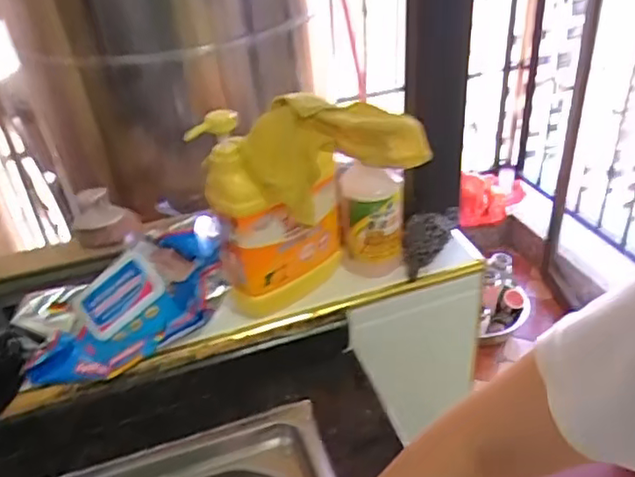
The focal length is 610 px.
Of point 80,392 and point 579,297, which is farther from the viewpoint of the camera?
point 579,297

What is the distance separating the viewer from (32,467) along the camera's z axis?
672 mm

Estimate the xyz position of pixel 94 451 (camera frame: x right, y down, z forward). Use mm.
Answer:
(-250, 238, 695)

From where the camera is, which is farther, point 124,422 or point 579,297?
point 579,297

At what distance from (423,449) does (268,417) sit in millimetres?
347

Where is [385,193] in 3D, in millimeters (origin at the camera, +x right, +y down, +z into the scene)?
(86, -57, 776)

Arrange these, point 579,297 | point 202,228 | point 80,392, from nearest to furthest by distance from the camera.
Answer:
point 80,392, point 202,228, point 579,297

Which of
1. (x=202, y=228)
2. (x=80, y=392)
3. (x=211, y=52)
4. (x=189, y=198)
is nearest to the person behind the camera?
(x=80, y=392)

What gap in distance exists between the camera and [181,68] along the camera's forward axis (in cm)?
92.1

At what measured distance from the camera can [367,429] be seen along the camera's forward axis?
66.5 centimetres

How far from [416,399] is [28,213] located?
1644 millimetres

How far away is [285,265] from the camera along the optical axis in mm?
716

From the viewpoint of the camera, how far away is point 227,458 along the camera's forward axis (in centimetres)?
67.0

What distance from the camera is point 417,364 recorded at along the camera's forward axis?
0.85m

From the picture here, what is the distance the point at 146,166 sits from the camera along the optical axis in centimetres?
99.7

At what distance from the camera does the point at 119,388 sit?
0.68m

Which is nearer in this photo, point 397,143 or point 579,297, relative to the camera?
point 397,143

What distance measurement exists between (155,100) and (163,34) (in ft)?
0.39

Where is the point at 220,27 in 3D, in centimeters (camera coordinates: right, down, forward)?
(-14.8, -32.2, 94.6)

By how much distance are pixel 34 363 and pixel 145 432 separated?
0.15 meters

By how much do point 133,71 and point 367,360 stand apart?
56.5 cm

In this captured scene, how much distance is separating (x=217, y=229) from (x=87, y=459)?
0.30m

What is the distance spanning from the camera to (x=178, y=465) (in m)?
0.66
